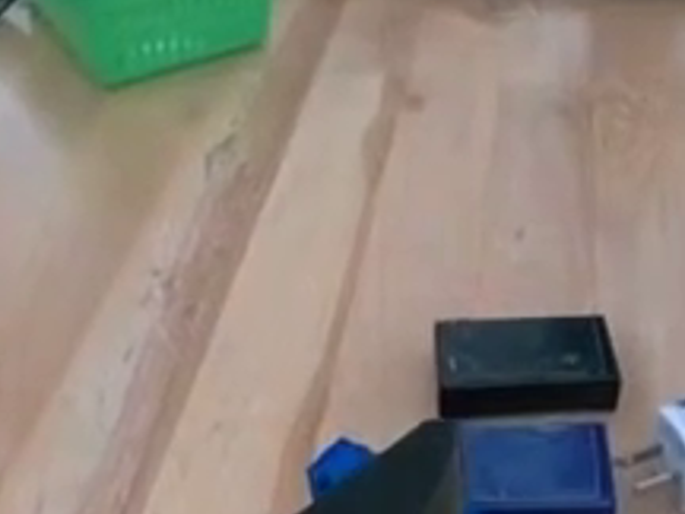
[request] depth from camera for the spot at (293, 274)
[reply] 16.3 in, roughly.
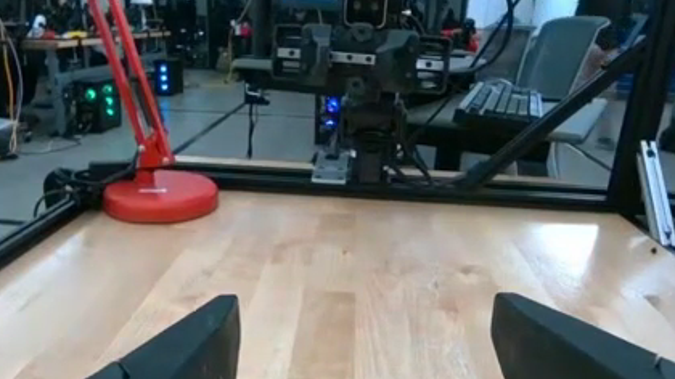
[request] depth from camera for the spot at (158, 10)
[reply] 202.9 in, roughly.
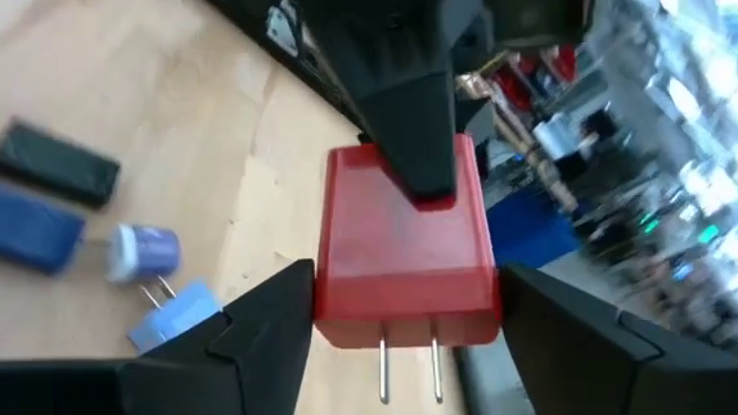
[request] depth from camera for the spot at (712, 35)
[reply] 153.4 in, roughly.
